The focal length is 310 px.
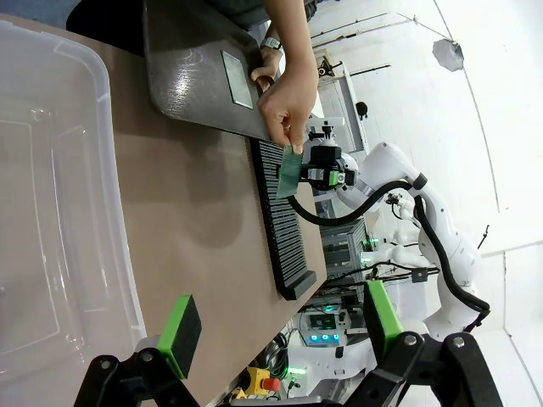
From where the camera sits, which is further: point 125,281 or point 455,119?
point 455,119

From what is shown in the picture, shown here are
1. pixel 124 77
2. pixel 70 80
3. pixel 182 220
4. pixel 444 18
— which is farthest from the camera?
pixel 444 18

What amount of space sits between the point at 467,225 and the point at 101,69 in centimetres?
411.9

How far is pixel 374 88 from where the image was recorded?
3.596m

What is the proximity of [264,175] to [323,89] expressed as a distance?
3.368 m

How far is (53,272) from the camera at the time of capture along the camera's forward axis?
0.270 meters

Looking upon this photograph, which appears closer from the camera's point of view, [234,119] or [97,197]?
[97,197]

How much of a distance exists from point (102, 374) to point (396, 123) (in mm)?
4002

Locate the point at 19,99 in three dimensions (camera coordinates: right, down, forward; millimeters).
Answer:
(-283, -122, 246)

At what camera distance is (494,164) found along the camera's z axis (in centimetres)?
310.8

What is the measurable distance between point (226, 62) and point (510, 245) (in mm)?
4173

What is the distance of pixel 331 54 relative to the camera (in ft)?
12.290

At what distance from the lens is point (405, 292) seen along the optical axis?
7.671ft

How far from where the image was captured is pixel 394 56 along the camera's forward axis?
342.2cm

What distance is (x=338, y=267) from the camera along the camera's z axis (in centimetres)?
268.1

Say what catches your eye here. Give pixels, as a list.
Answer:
- clear box (52, 213)

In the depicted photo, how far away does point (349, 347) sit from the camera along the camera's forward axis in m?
0.929

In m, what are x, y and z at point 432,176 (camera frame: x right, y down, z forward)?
(2.010, -0.391, 3.479)
